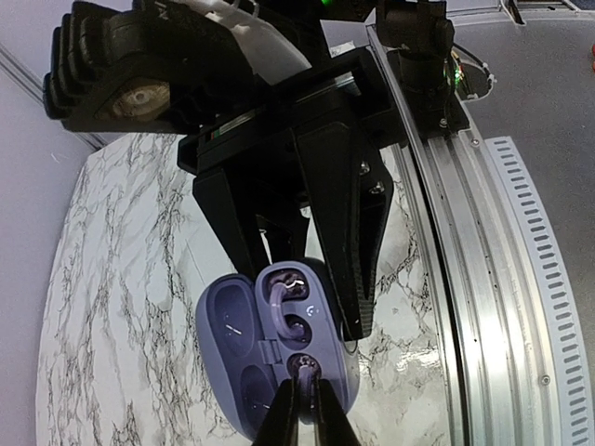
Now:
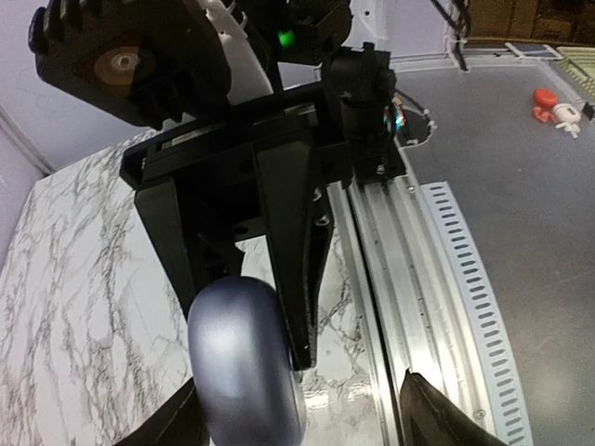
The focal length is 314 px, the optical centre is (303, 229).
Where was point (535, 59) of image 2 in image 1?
[590, 13]
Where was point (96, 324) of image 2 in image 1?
[154, 288]
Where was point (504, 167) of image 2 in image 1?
[567, 123]
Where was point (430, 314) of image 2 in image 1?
[498, 272]
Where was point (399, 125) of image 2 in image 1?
[458, 79]
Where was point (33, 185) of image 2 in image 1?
[86, 159]
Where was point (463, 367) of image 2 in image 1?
[530, 329]
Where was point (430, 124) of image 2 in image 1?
[491, 77]
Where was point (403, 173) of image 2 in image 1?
[466, 127]
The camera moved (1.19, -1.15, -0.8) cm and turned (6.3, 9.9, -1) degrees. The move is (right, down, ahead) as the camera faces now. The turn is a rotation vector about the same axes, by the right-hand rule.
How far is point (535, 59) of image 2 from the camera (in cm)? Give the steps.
Match in image 1: (590, 13)
Lens distortion: too large to triangulate
Depth by eye ~ 50.5 cm
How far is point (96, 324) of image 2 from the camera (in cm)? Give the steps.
Match in image 1: (154, 288)
Lens distortion: too large to triangulate
Depth by eye ~ 35.5 cm
